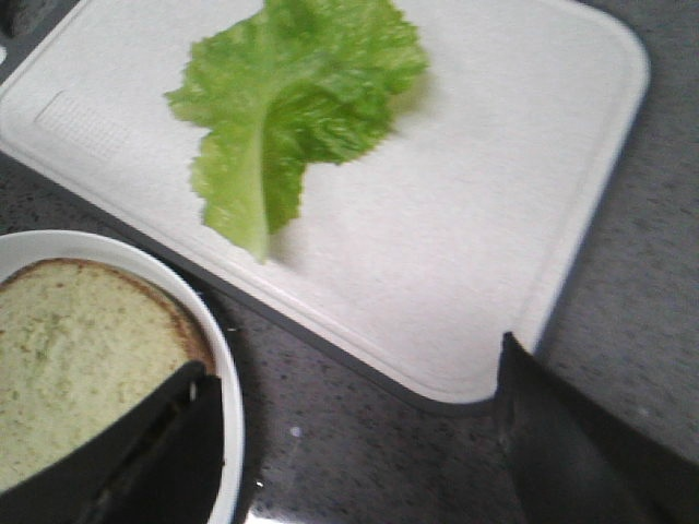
- I want to know how far the surface at (121, 247) is from the camera.
- The camera is 9 inches from the surface at (121, 247).
- I want to know how far the surface at (508, 335) is from the camera.
- The camera is 9 inches from the surface at (508, 335).
- I want to know how far the surface at (230, 166) is from the camera.
- The camera is 10 inches from the surface at (230, 166).
- I want to know how far the surface at (104, 211) is from the camera.
- The camera is 10 inches from the surface at (104, 211).
- I want to know how far the surface at (556, 266) is from the camera.
- The camera is 10 inches from the surface at (556, 266).
- I want to know how far the surface at (380, 235) is from the camera.
- The camera is 10 inches from the surface at (380, 235).
- Guess how far the surface at (375, 280) is from the lens.
- I'd say 10 inches.
